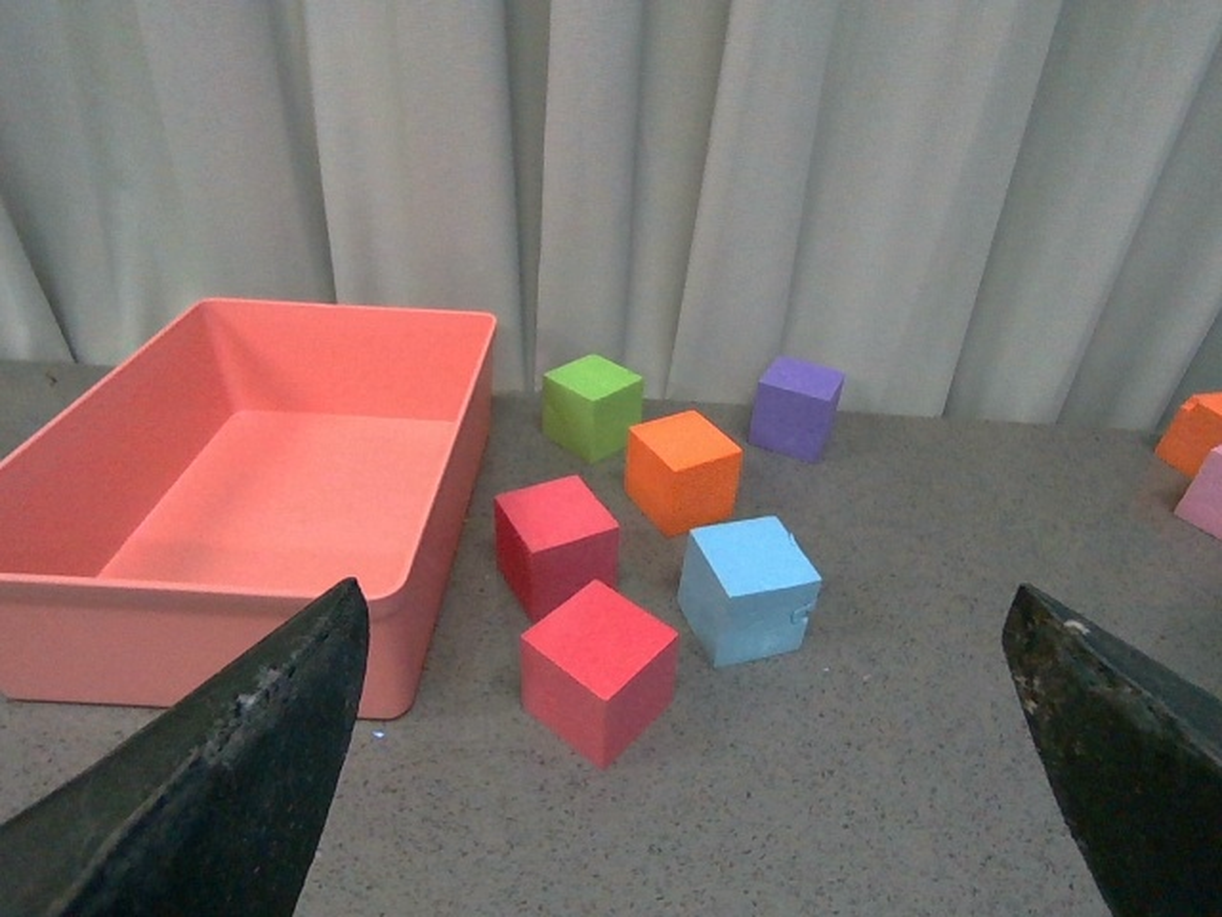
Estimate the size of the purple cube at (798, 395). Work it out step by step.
True span ≈ 8.1 cm
Endpoints: (783, 453), (807, 362)
Apparent span = √((807 − 783)² + (453 − 362)²) = 94 px
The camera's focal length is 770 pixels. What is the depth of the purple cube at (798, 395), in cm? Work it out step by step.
Depth = focal length × true span ÷ apparent span = 770 × 8.1 ÷ 94 = 66.4 cm
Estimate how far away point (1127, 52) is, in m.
0.56
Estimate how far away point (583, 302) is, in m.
0.67
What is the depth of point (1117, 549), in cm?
57.6
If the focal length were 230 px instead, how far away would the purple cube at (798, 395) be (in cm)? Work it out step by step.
Depth = focal length × true span ÷ apparent span = 230 × 8.1 ÷ 94 = 19.8 cm
